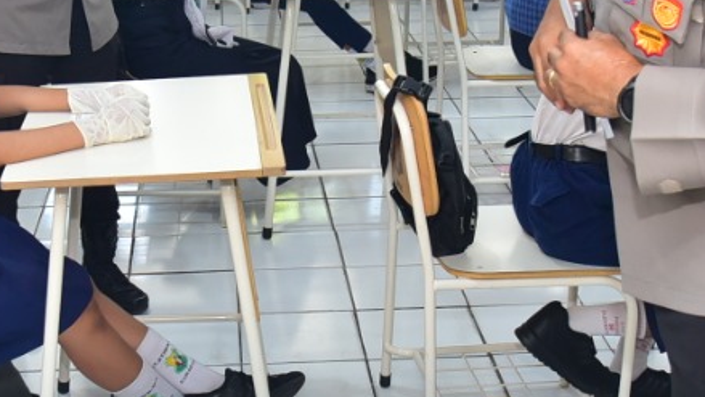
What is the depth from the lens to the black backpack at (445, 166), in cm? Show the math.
Opposite edges: (392, 81), (460, 254)
True span across the line of sight ≈ 35.9 cm
Apparent span = sqrt((460 - 392)^2 + (254 - 81)^2) = 186 px
Focal length ≈ 1330 px
Distance = focal length * true span / apparent span = 1330 * 35.9 / 186 = 256.7 cm
